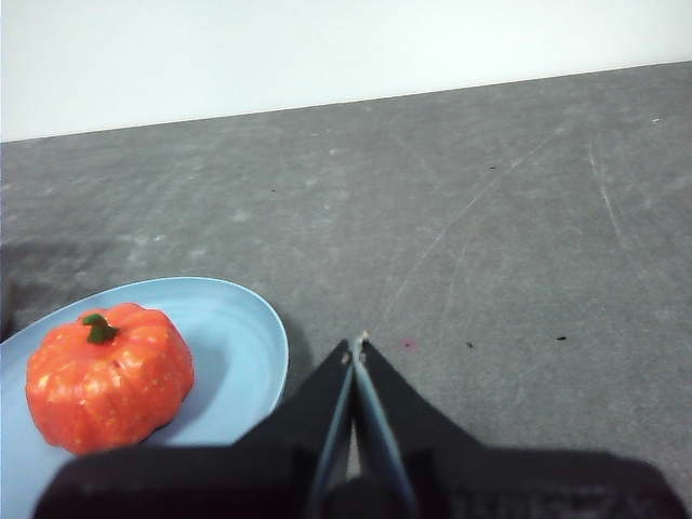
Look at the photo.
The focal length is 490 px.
3D dist the blue plate at (243, 346) to pixel (435, 32) = 55.6 cm.
closer one (pixel (106, 387), the blue plate at (243, 346)) = Pixel (106, 387).
pixel (435, 32) observed depth = 68.2 cm.
